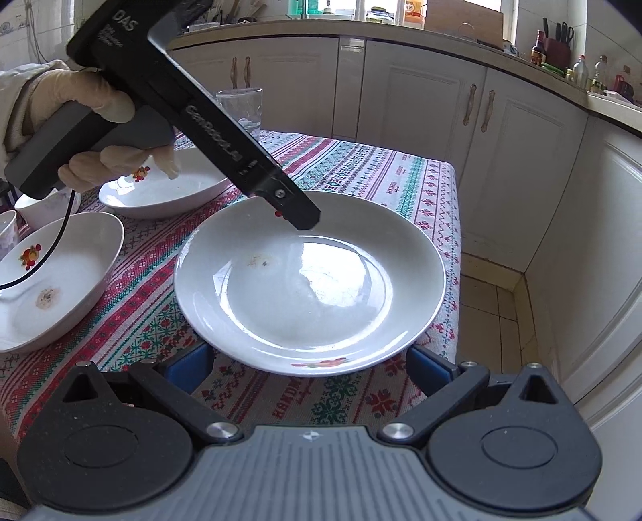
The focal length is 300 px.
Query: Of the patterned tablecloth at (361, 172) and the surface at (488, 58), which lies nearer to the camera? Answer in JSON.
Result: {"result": "patterned tablecloth at (361, 172)"}
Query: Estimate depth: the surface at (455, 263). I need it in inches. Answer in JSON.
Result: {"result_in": 9.8}
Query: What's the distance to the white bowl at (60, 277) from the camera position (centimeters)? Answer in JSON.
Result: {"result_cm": 21.2}
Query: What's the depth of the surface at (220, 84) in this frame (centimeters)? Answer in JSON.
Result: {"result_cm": 97.5}
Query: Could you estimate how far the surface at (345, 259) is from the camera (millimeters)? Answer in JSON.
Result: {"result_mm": 237}
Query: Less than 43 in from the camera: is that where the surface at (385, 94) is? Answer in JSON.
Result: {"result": true}
